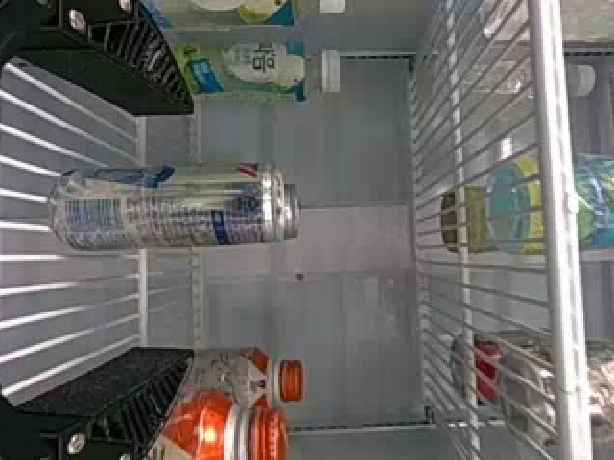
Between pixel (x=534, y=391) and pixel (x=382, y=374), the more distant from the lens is pixel (x=382, y=374).
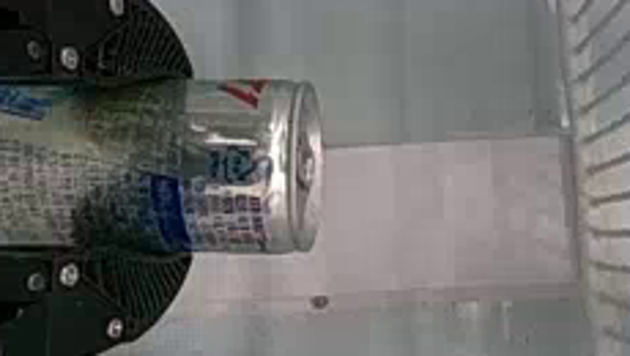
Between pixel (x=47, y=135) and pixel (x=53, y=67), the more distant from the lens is pixel (x=47, y=135).
